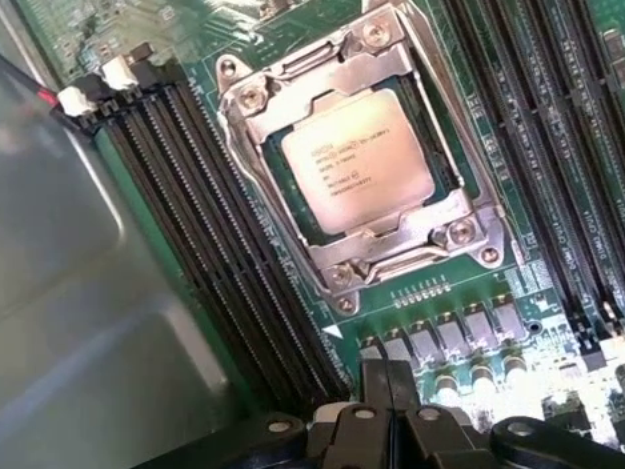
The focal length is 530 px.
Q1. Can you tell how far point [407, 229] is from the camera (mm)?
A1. 178 millimetres.

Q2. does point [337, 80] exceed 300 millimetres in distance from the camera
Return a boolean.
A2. False

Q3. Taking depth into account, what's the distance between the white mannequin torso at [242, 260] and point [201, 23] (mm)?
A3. Not found.

